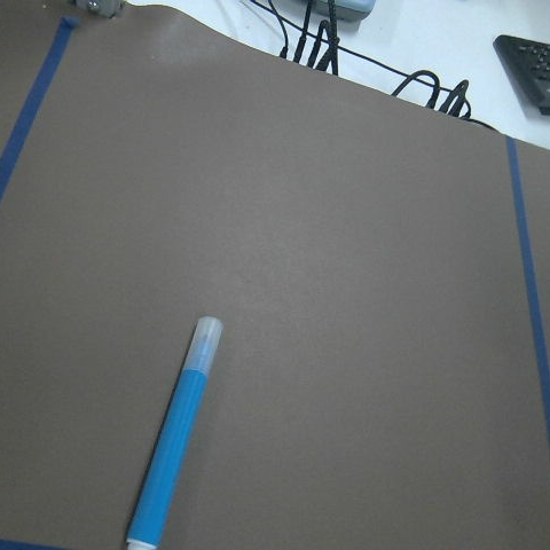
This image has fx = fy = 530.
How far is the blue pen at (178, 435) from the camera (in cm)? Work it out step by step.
Physical span: about 1.5 cm
Endpoints: (161, 430), (188, 438)
Span in the image = sqrt((188 - 161)^2 + (438 - 430)^2) = 28 px
Distance from the camera = focal length * physical span / span in the image = 530 * 1.5 / 28 = 28.4 cm
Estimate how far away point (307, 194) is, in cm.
40.3
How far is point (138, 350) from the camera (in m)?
0.31
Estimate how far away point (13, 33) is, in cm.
39.1
